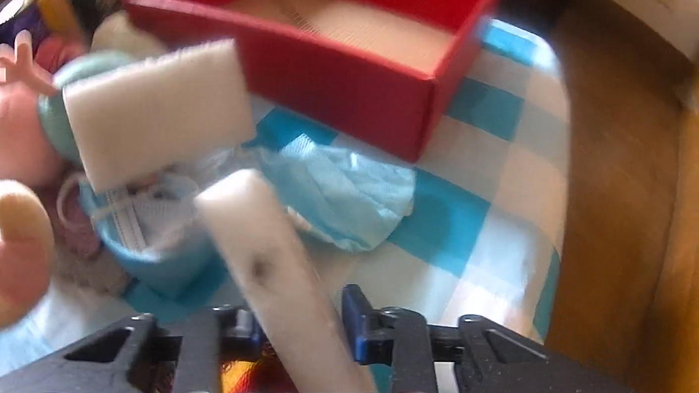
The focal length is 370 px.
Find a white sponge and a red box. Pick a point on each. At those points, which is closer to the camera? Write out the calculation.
White sponge: pixel (271, 258), depth ≈ 10.1 cm
Red box: pixel (351, 58), depth ≈ 18.7 cm
Compare the depths: 10.1 < 18.7
Closer: white sponge
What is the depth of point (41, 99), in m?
0.176
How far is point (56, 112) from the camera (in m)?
0.173
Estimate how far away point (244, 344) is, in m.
0.091
